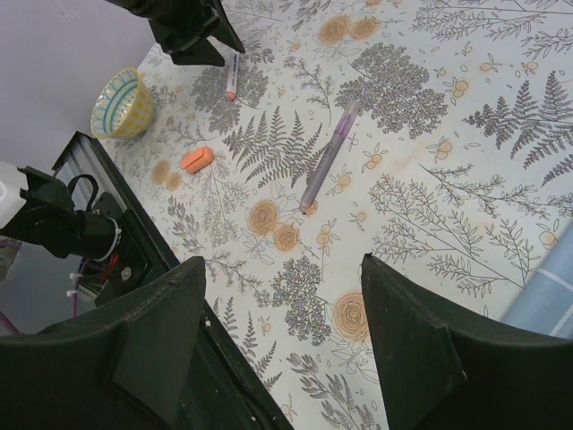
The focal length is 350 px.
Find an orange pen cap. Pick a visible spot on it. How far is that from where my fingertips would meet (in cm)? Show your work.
Where the fingertips would meet: pixel (283, 264), depth ≈ 14.9 cm
Orange pen cap: pixel (198, 159), depth ≈ 45.2 cm
Ahead = object depth − fingertip depth = 45.2 − 14.9 = 30.3 cm
Right of the fingertips ≈ -11.2 cm
Down from the fingertips ≈ -9.6 cm
Total distance = √(ahead² + right² + down²) = √(30.3² + (-11.2)² + (-9.6)²) = 33.7 cm
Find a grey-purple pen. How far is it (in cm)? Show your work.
Pixel: (353, 107)
Edges: (302, 210), (356, 100)
Span in pixels = √((356 − 302)² + (210 − 100)²) = 123 px
Real span ≈ 12.8 cm
Depth = focal length × real span / span in pixels = 350 × 12.8 / 123 = 36.4 cm
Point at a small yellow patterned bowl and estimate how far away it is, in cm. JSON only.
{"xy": [126, 120], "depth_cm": 51.4}
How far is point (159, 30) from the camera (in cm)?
40.0
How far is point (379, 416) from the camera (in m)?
0.266
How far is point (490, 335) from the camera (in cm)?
6.7
